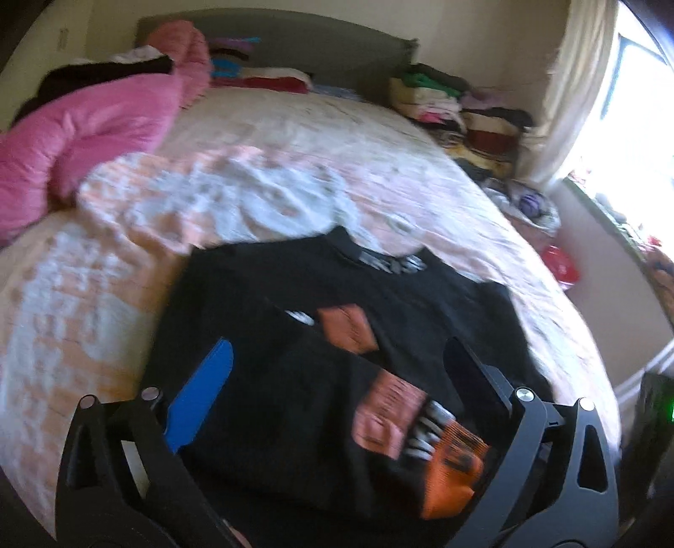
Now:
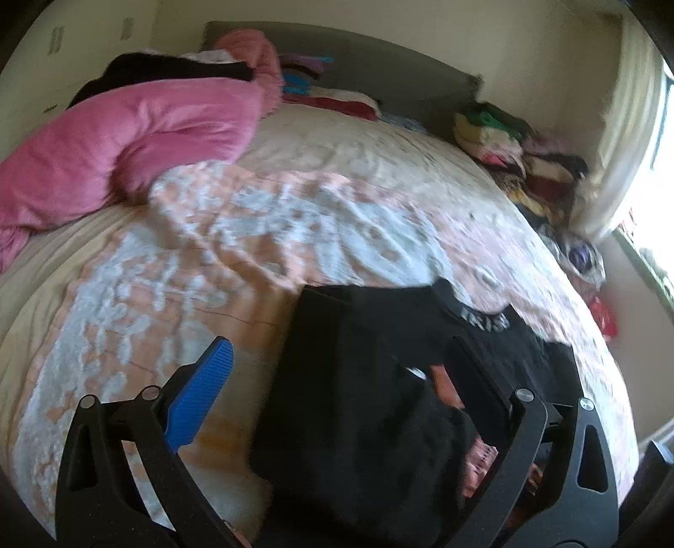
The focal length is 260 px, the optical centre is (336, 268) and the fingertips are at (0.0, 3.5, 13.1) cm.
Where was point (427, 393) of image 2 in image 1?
[306, 336]
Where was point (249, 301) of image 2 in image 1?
[150, 269]
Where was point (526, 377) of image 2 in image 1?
[445, 318]
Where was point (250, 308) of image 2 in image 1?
[150, 275]
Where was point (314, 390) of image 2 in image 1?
[188, 336]
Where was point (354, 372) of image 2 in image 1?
[226, 318]
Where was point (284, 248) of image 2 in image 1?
[184, 219]
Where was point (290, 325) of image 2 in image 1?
[178, 283]
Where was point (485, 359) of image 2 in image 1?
[391, 302]
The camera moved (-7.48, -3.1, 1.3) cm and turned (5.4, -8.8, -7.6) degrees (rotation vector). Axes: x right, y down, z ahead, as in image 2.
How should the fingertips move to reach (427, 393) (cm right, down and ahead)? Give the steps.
Match in image 1: (306, 336)
Lens distortion: too large to triangulate
Estimated depth ≈ 18.5 cm
Right of the camera ≈ 7.4 cm
Down from the camera ≈ 10.2 cm
Offset = (right, down, depth) - fingertips = (7.4, 10.2, 18.5) - (0.0, 3.5, 13.1) = (7.4, 6.7, 5.4) cm
Would the fingertips close on that exact spot? no
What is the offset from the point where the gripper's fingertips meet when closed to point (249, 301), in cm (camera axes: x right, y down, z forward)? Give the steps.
Match in image 1: (150, 269)
Lens distortion: too large to triangulate
Estimated depth ≈ 22.8 cm
Right of the camera ≈ -8.0 cm
Down from the camera ≈ 3.0 cm
Offset = (right, down, depth) - fingertips = (-8.0, 3.0, 22.8) - (0.0, 3.5, 13.1) = (-8.0, -0.5, 9.7) cm
Would the fingertips close on that exact spot? no
